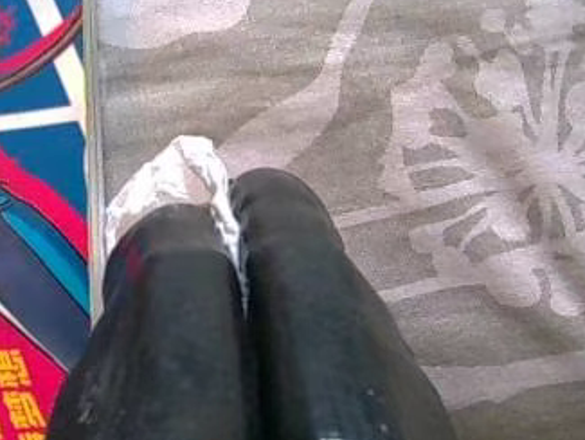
**Estimate the camera's range to the point at x=51, y=190. I need it in inches.**
It's about 5.0 inches away.

**Please tell me the depth of the point at x=449, y=235 as seen from the camera. I need it in inches.**
The point at x=449, y=235 sits about 5.5 inches away.

**What is the depth value of the point at x=312, y=51? I need it in inches.**
Somewhere near 5.6 inches.

**In this picture, how far from the camera is the point at x=513, y=134? I need it in inches.**
5.6 inches from the camera.

**The point at x=227, y=51 from the point at x=503, y=289, distance? I need it in inches.**
They're about 2.7 inches apart.

**dist the point at x=395, y=226 to the point at x=51, y=190? I need it in inches.**
approx 2.5 inches

**dist the point at x=513, y=134 to the point at x=312, y=51? I need it in inches.**
Roughly 1.6 inches.

